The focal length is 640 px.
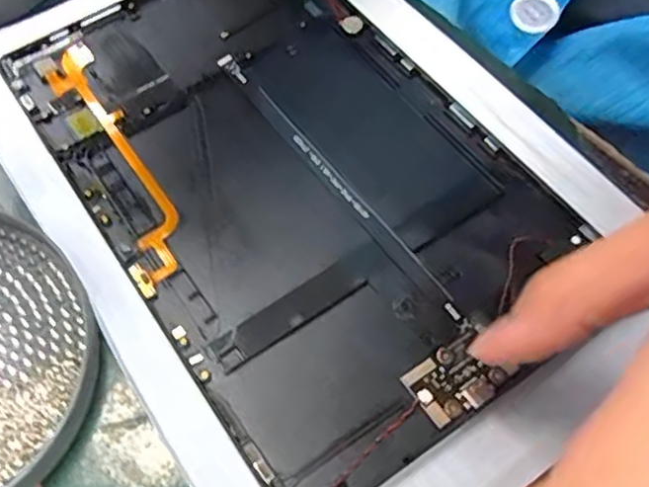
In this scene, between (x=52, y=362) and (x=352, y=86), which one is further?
(x=352, y=86)

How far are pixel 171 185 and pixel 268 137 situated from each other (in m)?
0.05

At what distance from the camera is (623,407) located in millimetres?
152

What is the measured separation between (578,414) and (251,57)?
0.19m

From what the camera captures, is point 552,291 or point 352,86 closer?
point 552,291

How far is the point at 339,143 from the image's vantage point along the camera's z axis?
274 mm

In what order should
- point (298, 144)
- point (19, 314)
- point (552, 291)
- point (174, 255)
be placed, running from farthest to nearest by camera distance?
point (298, 144), point (174, 255), point (19, 314), point (552, 291)

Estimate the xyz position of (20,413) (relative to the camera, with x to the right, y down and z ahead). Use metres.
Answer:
(-0.102, 0.057, 0.201)

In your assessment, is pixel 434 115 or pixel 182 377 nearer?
pixel 182 377

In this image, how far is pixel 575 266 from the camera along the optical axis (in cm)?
19.6

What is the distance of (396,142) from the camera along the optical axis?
10.94 inches

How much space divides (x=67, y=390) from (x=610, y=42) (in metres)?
0.26

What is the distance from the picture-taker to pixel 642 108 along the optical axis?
29.6cm

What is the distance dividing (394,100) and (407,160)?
0.108 feet

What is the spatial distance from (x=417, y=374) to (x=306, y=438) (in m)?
0.04

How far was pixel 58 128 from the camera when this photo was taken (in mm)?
264

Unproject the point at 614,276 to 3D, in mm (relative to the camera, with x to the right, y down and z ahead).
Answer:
(76, 8, 187)

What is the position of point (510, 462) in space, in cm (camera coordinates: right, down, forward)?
(5.7, 7.0, 21.9)

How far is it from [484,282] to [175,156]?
0.13 meters

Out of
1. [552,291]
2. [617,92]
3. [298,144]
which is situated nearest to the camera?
[552,291]

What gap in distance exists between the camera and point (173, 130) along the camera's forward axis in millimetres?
270

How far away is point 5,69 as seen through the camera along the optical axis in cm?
27.4

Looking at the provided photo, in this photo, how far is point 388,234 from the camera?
0.26 m
